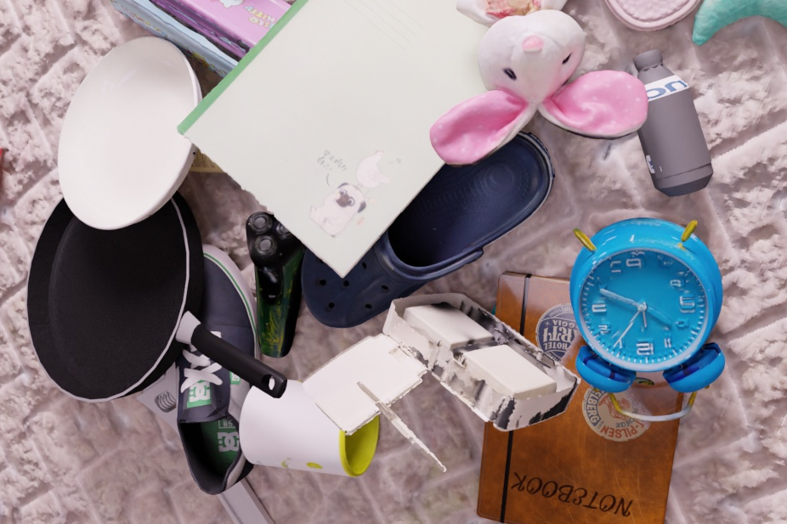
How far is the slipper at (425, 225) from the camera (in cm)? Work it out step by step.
Opposite edges: (306, 307), (549, 155)
Real span parallel to the image plane ≈ 24.0 cm
Apparent span = √((549 - 306)² + (307 - 155)²) = 287 px
Focal length ≈ 780 px
Depth = focal length × real span / apparent span = 780 × 24.0 / 287 = 65.2 cm
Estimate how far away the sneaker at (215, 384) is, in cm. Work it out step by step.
Opposite edges: (221, 250), (207, 493)
Real span parallel to the image plane ≈ 23.1 cm
Apparent span = √((221 - 207)² + (493 - 250)²) = 243 px
Depth = focal length × real span / apparent span = 780 × 23.1 / 243 = 74.1 cm
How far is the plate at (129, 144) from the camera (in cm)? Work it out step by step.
Opposite edges: (129, 40), (128, 226)
Real span parallel to the image plane ≈ 17.2 cm
Apparent span = √((129 - 128)² + (226 - 40)²) = 186 px
Depth = focal length × real span / apparent span = 780 × 17.2 / 186 = 72.1 cm
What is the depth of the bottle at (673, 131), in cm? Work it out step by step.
Opposite edges: (647, 51), (688, 194)
Real span parallel to the image plane ≈ 11.4 cm
Apparent span = √((688 - 647)² + (194 - 51)²) = 149 px
Depth = focal length × real span / apparent span = 780 × 11.4 / 149 = 59.7 cm
